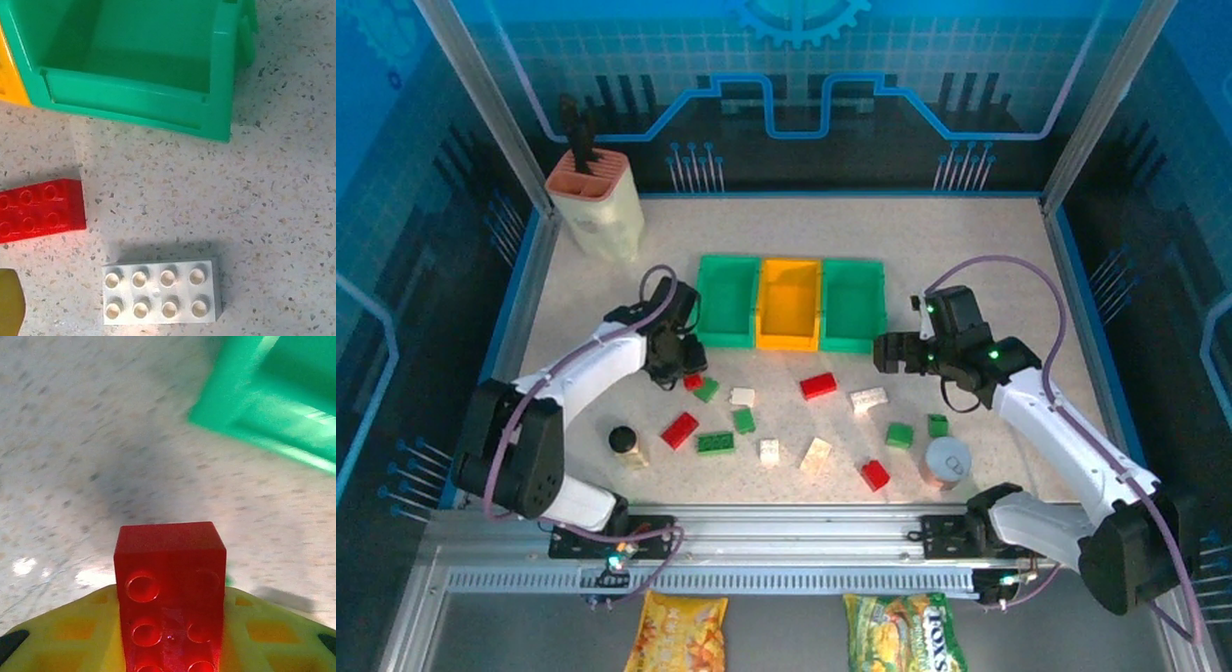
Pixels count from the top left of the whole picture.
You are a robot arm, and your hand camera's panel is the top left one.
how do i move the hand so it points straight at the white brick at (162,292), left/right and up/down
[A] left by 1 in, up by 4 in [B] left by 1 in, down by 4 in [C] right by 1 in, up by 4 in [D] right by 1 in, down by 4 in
B
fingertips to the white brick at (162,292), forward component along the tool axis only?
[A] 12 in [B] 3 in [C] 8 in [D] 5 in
B
